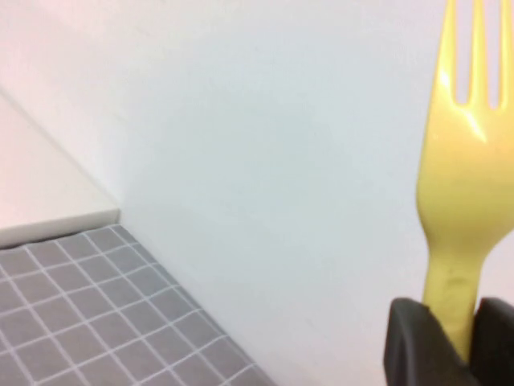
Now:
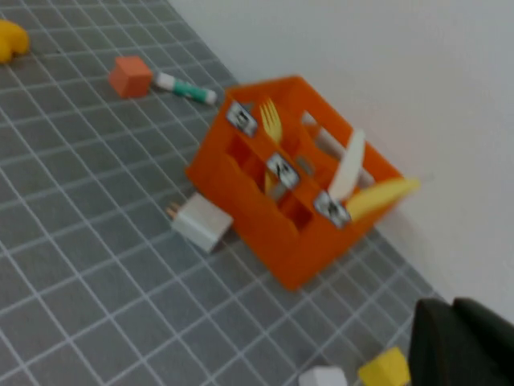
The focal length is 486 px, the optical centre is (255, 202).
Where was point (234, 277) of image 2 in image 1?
out of view
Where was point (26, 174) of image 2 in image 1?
out of view
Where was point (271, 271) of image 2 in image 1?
out of view
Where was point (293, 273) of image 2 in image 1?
out of view
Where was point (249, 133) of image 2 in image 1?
out of view
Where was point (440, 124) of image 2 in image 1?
out of view
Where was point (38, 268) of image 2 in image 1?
out of view
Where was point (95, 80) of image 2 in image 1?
out of view
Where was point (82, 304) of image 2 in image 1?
out of view
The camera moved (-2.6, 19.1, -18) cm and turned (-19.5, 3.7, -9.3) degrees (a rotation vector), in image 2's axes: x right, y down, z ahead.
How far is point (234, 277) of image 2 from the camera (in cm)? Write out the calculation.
In image 1: out of view, so can't triangulate
Estimated depth ≈ 48.6 cm
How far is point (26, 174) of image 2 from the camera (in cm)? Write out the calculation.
In image 1: out of view, so can't triangulate
Estimated depth ≈ 44.4 cm
